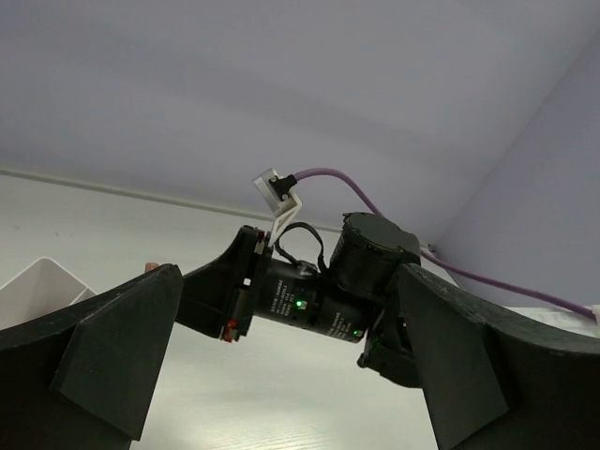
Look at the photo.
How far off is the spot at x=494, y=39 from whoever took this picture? 29.6 in
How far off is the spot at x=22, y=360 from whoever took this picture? 2.6 in
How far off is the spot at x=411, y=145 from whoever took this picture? 34.3 in
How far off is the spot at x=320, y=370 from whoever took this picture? 21.8 in
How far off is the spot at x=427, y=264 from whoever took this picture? 39.4 in
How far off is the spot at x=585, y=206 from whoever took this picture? 30.9 in
